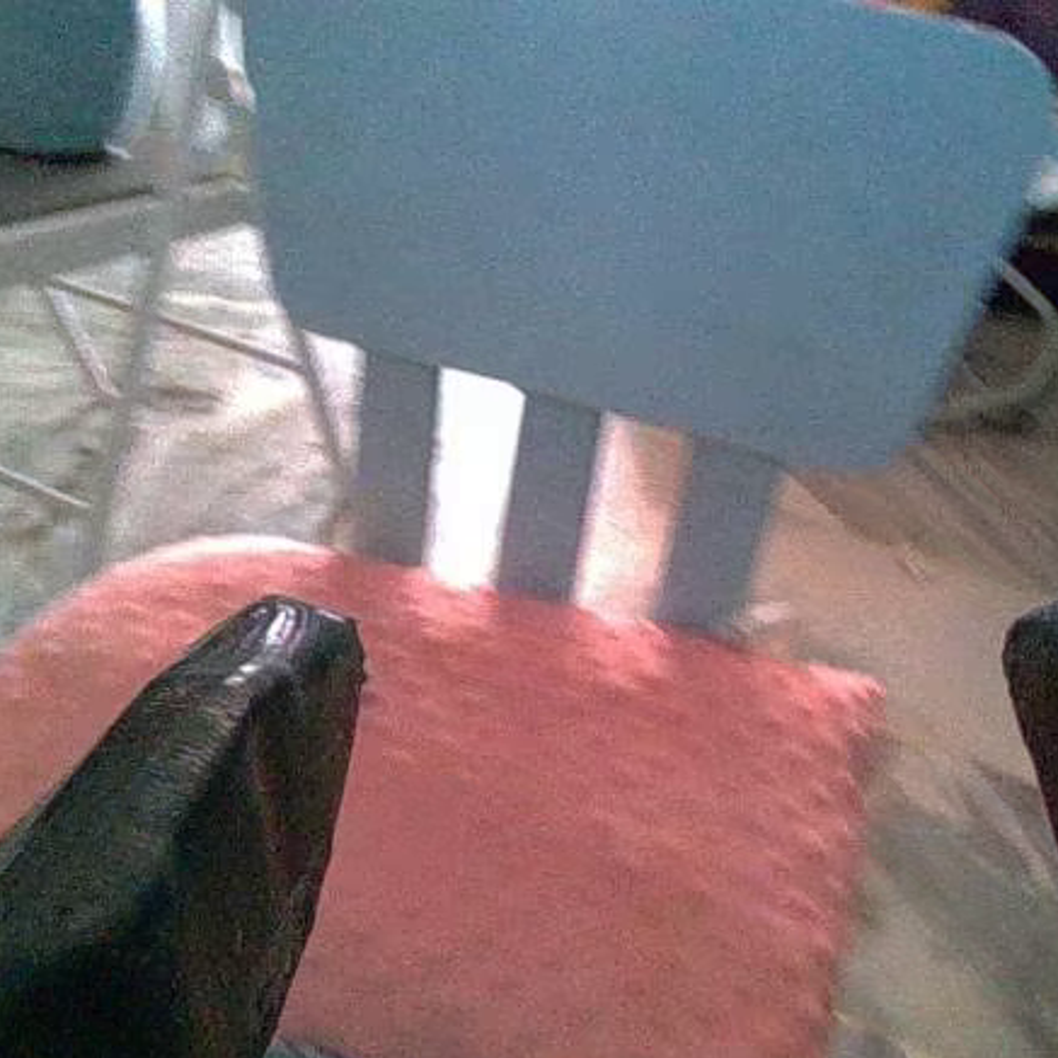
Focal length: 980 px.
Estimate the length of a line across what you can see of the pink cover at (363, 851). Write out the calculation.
Real span ≈ 21.9 cm
Edge pixels: (315, 1044), (431, 582)
Apparent span = √((431 − 315)² + (1044 − 582)²) = 476 px
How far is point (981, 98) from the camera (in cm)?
37.7
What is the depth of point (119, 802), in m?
0.06
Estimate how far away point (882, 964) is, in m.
0.78
